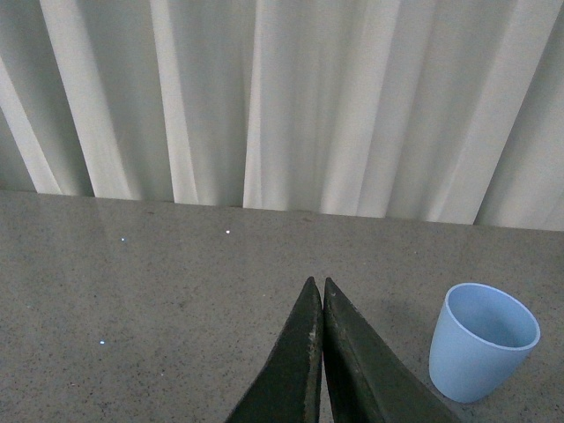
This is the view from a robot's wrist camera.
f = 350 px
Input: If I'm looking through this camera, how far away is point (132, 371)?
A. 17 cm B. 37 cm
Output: B
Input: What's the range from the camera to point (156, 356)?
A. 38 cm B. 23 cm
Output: A
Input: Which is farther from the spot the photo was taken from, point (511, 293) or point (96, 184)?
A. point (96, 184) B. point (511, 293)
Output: A
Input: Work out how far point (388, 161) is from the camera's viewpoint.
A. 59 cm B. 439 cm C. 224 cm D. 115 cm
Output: A
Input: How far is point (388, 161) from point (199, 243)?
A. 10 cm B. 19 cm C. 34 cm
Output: C
